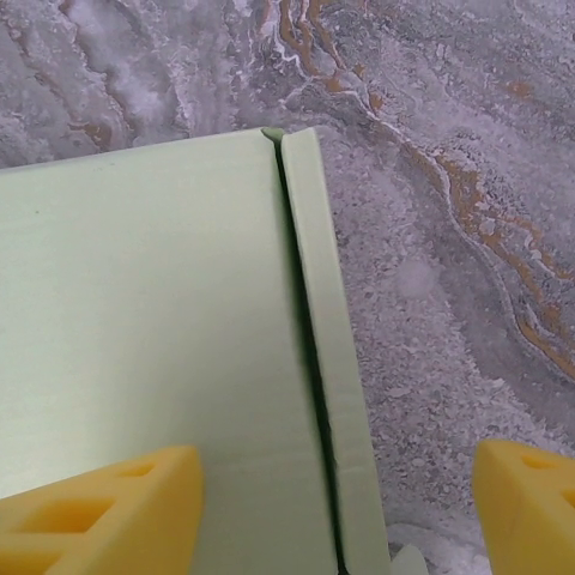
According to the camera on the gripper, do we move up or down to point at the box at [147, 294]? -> up
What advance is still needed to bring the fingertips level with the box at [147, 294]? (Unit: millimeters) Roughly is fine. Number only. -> 20
